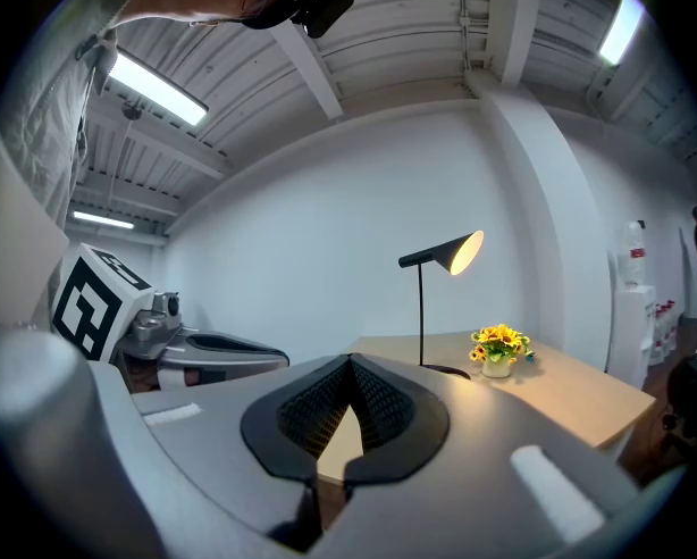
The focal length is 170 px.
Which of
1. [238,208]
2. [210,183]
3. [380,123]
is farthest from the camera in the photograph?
[210,183]

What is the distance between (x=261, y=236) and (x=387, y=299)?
1.319 m

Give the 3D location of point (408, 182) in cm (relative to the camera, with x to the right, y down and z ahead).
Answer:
(41.9, -67.8, 106.1)

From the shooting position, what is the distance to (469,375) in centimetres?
46.3

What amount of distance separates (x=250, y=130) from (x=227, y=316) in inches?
88.87

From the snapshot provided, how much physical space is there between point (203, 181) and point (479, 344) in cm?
367.5

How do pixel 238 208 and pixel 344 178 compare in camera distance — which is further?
pixel 238 208

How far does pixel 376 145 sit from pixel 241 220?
159.9 cm

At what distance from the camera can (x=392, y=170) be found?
1098 millimetres

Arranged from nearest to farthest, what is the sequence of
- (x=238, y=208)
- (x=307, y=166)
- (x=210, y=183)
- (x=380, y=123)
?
(x=380, y=123) < (x=307, y=166) < (x=238, y=208) < (x=210, y=183)

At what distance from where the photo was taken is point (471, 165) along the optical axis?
2.933 feet

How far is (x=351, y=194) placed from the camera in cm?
121.0

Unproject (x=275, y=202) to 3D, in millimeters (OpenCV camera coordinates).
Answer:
(-713, -741, 1497)

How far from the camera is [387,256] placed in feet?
3.680

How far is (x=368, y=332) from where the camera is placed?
1167mm

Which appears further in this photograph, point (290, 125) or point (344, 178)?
point (290, 125)

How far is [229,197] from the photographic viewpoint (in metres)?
1.819

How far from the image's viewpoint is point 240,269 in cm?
167.8

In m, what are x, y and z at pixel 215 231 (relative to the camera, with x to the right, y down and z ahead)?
(-1.806, -0.637, 1.919)

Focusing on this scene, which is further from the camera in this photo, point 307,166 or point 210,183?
point 210,183

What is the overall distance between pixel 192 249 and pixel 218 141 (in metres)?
1.726

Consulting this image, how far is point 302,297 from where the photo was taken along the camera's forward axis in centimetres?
136.6

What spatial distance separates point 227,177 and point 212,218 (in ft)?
2.023
